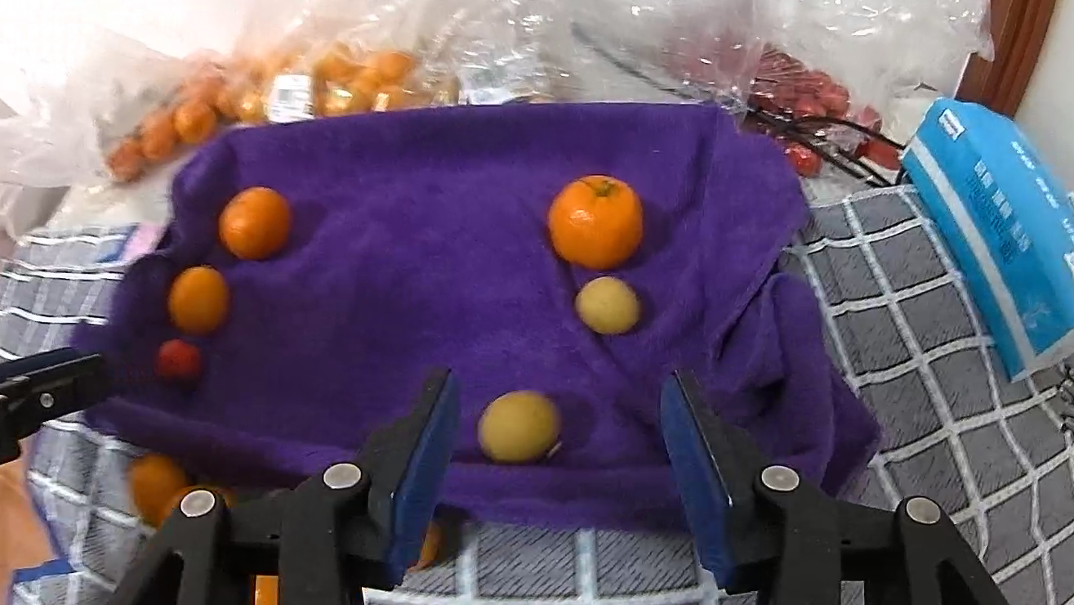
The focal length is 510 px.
Would the blue tissue pack get closer to the centre if the camera's view shifted left?
no
Reading the scene right to left like a line of text, which comes first, the yellow fruit seen at (608, 303) or the blue tissue pack?
the blue tissue pack
Reading the picture upward from its lower edge, which comes last, the yellow fruit seen at (608, 303) or the blue tissue pack?
the blue tissue pack
